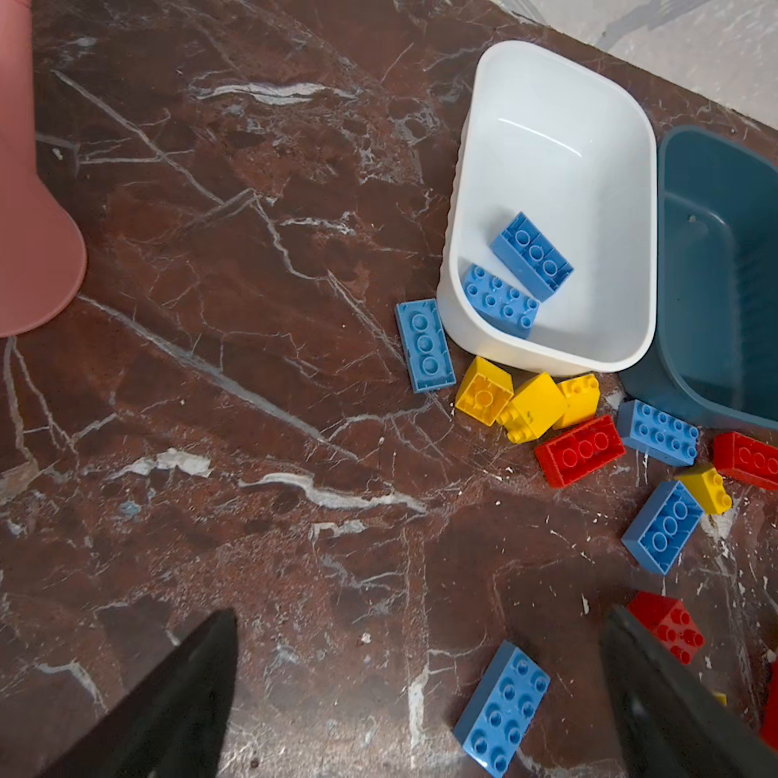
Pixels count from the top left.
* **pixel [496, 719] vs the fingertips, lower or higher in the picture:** Lower.
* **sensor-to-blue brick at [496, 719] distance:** 27.2 cm.
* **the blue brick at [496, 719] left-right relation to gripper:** Right.
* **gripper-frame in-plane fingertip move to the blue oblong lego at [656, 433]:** 19.5 cm to the right and 10.3 cm down.
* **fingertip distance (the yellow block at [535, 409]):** 23.9 cm.
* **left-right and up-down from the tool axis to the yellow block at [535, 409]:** 8.6 cm to the right and 6.8 cm down.
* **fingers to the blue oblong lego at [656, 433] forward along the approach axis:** 23.7 cm.
